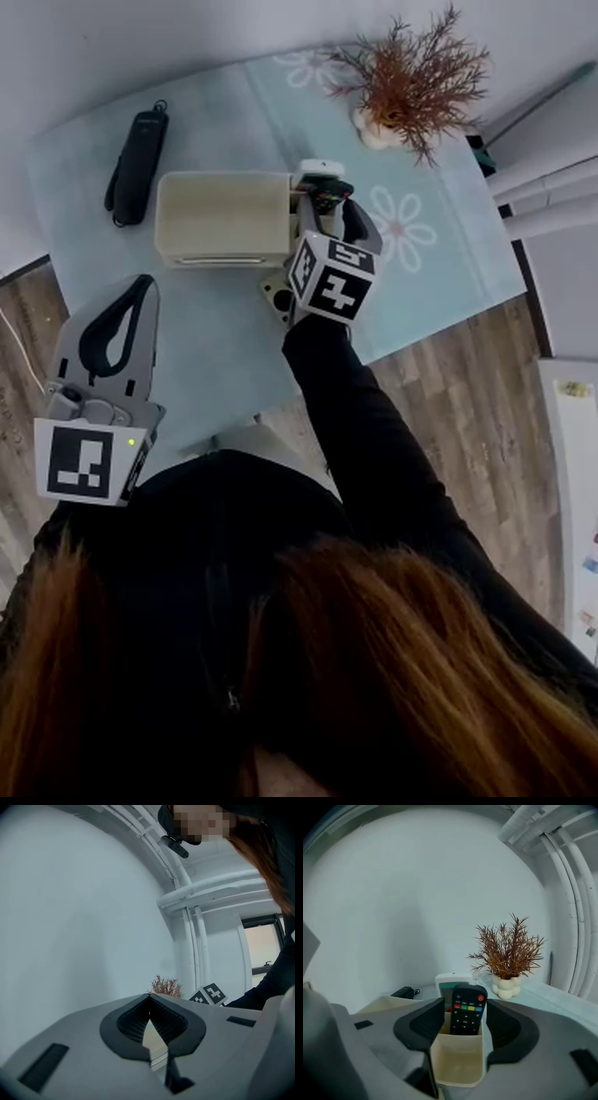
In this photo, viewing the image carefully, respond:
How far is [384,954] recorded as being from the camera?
441 millimetres

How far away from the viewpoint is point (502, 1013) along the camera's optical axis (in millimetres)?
54

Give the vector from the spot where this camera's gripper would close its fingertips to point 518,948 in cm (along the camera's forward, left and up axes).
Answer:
(9.2, -17.8, 7.0)

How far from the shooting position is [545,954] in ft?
1.59

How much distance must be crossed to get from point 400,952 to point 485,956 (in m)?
0.43

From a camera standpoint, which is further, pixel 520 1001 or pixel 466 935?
pixel 466 935

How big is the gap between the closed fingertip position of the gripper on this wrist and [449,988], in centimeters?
2.4

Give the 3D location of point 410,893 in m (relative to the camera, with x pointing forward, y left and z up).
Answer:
(0.417, 0.228, 0.324)

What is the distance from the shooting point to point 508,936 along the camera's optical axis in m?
0.29

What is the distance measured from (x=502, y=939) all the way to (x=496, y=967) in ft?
0.46

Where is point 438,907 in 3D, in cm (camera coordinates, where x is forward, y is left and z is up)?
(44.0, 6.8, 24.0)

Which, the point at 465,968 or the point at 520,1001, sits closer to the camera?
the point at 520,1001

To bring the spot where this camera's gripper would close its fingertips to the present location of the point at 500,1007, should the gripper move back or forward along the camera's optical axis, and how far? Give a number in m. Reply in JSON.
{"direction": "back", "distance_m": 0.043}

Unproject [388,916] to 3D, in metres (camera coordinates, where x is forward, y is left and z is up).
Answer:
(0.421, 0.348, 0.199)

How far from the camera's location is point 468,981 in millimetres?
119

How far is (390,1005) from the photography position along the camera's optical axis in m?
0.19

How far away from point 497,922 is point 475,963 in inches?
11.27

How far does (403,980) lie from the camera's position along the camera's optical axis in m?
0.46

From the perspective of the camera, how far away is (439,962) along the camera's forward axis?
1.550 ft

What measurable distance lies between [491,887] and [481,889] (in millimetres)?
76

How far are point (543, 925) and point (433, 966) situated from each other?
980 mm

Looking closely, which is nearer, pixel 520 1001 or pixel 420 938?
pixel 520 1001

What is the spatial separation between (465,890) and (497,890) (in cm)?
22.6

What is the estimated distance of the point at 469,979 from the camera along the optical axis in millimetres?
120

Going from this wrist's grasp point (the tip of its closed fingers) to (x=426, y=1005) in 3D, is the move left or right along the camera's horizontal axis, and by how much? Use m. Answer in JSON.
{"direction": "left", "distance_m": 0.035}
